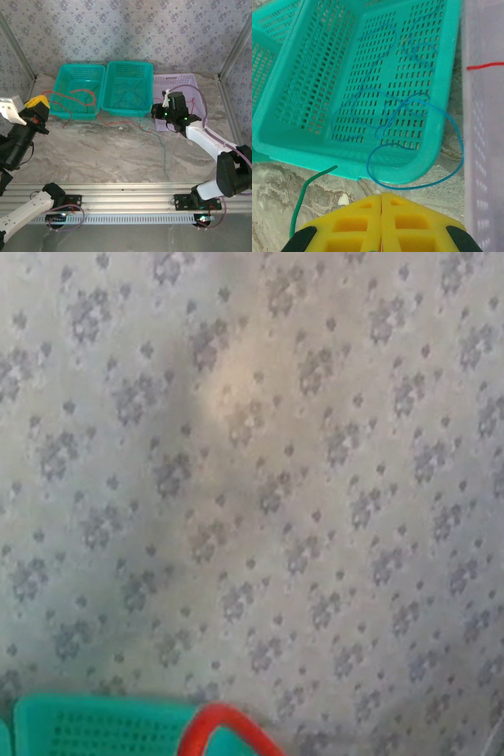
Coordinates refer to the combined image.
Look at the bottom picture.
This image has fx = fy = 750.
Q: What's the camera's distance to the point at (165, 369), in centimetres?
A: 69.1 centimetres
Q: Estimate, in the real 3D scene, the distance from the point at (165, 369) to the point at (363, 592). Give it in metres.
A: 0.368 metres
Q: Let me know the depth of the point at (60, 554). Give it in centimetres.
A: 71.9 centimetres
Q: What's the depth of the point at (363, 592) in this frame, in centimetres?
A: 89.1 centimetres
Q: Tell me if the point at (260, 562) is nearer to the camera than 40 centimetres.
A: no
